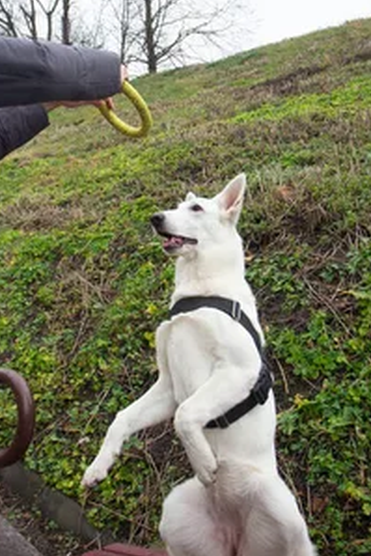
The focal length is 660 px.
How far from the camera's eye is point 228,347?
2.33 m

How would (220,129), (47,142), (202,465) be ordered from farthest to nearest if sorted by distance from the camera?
(47,142) → (220,129) → (202,465)

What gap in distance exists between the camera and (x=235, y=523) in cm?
233

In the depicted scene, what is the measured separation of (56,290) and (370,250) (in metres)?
2.52

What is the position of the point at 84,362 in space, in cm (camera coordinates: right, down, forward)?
(-70, 58, 454)

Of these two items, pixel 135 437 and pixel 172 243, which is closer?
pixel 172 243

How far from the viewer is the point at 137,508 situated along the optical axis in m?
3.56

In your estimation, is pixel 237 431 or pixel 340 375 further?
pixel 340 375

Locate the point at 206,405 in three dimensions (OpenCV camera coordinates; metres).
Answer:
(0.06, 0.41, 2.20)

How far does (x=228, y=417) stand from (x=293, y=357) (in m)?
1.61

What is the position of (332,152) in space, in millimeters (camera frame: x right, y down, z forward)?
(1390, -1204, 6310)

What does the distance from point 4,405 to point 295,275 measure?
2151 millimetres

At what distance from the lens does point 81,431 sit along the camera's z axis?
4.07 m

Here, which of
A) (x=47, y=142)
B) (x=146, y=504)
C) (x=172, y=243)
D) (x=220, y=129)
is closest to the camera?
(x=172, y=243)

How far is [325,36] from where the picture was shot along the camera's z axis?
15479 millimetres

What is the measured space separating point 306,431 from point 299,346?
62 cm

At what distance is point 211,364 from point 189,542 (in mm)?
599

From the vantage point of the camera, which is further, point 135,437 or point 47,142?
point 47,142

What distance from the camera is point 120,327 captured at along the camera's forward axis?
4.68 m

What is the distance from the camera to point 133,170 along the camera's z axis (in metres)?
7.51

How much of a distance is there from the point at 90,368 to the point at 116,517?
44.7 inches

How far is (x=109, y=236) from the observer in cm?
591

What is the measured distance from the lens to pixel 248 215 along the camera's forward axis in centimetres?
535
